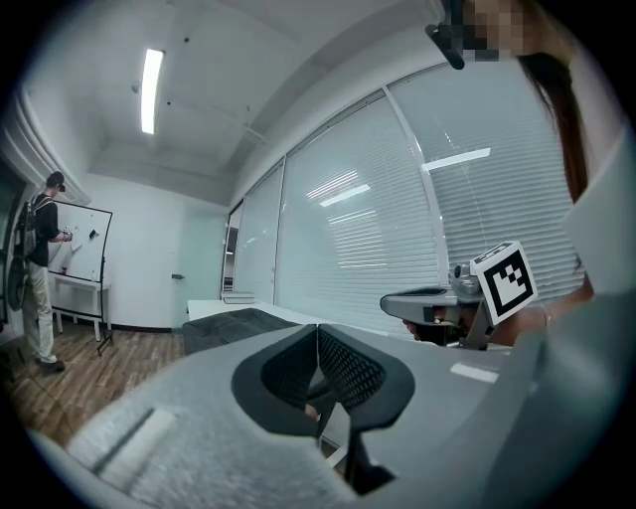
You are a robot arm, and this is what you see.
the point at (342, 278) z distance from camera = 0.775 meters
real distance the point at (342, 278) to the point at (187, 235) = 3.004 meters
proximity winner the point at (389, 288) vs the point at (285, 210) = the point at (389, 288)
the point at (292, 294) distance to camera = 1.031 meters
